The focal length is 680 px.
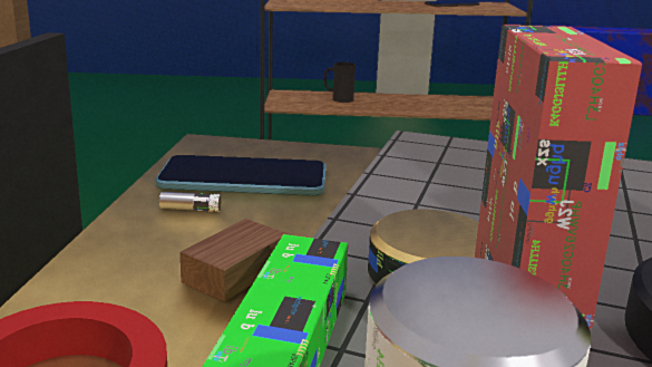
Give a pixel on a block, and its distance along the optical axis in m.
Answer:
[229, 259], 0.442 m

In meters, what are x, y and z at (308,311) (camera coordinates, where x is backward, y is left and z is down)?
(-0.362, 0.010, 0.067)

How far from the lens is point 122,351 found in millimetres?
369

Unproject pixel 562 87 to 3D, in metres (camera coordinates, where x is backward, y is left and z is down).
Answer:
(-0.288, -0.097, -0.040)

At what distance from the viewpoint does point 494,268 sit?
238 mm

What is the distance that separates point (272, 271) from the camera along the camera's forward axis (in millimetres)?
400

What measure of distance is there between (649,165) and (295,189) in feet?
1.202

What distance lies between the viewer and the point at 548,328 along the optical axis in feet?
0.673

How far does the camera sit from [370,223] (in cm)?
55.6

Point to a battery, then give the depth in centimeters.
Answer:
(190, 201), 56.0 centimeters

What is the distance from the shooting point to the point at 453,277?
9.08 inches

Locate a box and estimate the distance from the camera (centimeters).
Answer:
[556,156], 30.0 centimeters

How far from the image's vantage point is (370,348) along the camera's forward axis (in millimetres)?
217

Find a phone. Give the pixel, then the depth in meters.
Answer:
(243, 175), 0.625 meters

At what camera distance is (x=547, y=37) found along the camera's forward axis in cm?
33.6
